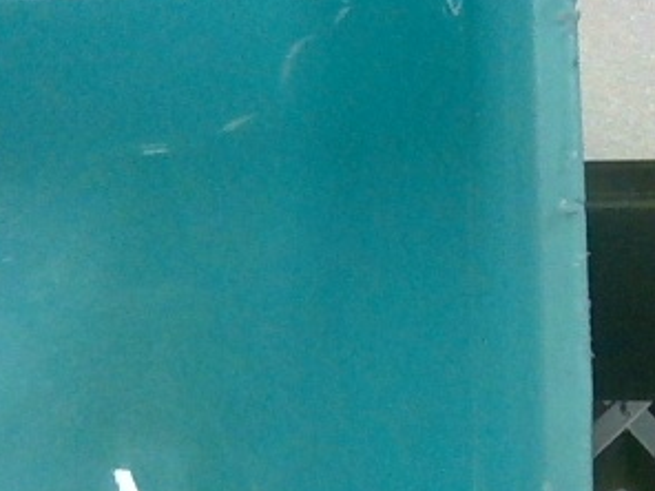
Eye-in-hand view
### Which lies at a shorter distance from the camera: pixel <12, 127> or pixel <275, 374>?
pixel <275, 374>

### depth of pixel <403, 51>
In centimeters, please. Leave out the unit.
18.5

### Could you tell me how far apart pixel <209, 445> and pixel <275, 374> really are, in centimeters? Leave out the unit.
1.9

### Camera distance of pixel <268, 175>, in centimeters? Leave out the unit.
18.6

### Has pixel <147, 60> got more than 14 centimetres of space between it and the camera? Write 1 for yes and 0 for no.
1

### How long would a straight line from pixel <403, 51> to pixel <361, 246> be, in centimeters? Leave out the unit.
4.1

